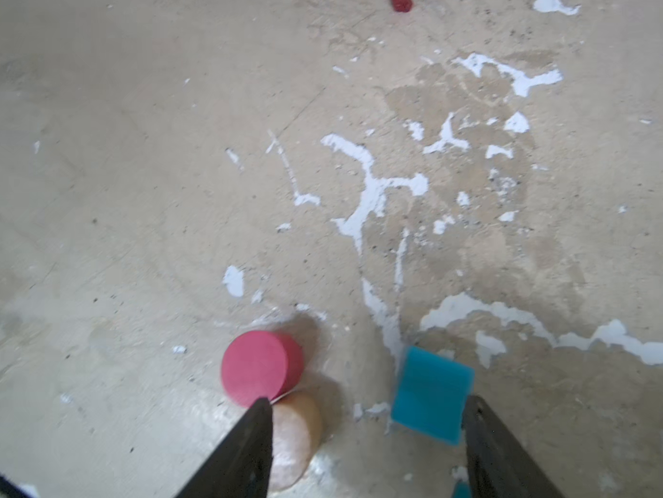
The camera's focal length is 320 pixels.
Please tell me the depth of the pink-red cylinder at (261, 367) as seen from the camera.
Approx. 14.8 centimetres.
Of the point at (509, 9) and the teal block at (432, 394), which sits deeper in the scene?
The point at (509, 9).
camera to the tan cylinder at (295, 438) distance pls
Approx. 14.0 centimetres.
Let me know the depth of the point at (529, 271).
Approx. 16.8 centimetres.
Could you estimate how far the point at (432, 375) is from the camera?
Approx. 13.7 centimetres.
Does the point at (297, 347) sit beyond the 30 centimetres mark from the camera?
Nope.
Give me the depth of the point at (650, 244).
Approx. 16.1 centimetres.
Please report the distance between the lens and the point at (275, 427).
Approx. 14.2 centimetres.
